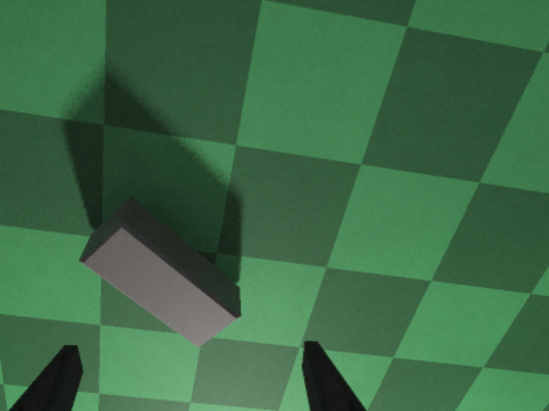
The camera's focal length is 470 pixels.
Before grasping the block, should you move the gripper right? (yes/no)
no

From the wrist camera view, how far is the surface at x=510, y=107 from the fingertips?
13.6cm

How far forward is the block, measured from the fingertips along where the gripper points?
3.3cm

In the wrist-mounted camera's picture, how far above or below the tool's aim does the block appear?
0.9cm up

